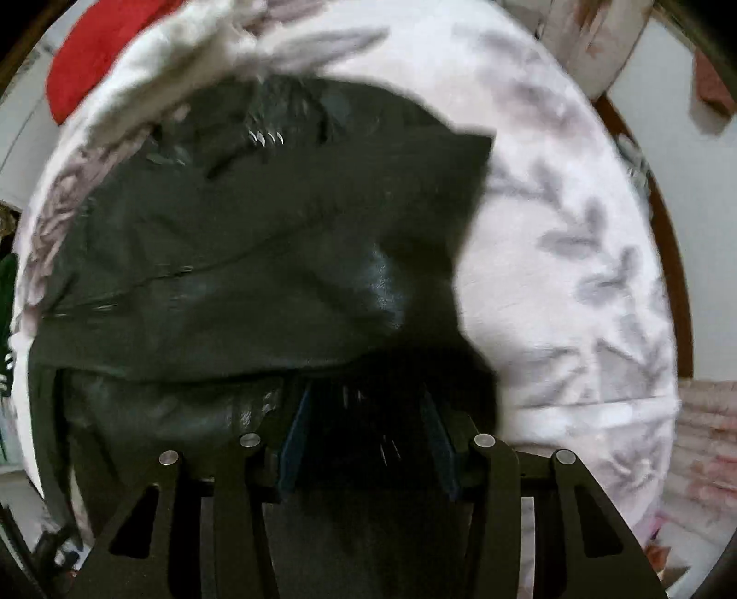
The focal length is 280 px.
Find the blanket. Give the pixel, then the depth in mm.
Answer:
[575,230], 171 mm

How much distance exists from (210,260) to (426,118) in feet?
0.652

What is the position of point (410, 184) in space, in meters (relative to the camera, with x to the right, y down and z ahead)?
(0.026, -0.078, 0.162)

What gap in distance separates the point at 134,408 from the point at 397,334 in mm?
206

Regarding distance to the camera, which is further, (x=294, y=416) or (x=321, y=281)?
(x=321, y=281)

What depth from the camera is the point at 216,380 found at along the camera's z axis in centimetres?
15.8

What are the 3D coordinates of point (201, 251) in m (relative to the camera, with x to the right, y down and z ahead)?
(-0.121, -0.043, 0.176)

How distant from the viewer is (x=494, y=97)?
19.3 centimetres

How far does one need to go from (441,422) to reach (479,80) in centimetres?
30.4

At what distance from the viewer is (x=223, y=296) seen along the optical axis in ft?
0.543

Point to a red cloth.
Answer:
(101, 50)

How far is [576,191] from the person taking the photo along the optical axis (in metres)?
0.173

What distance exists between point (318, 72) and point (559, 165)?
10.02 inches

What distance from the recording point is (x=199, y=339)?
0.162m

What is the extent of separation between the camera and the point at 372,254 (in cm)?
15.5

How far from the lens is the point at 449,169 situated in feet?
0.545

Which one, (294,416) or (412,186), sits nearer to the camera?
(294,416)

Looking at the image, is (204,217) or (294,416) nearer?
(294,416)

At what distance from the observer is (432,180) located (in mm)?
164
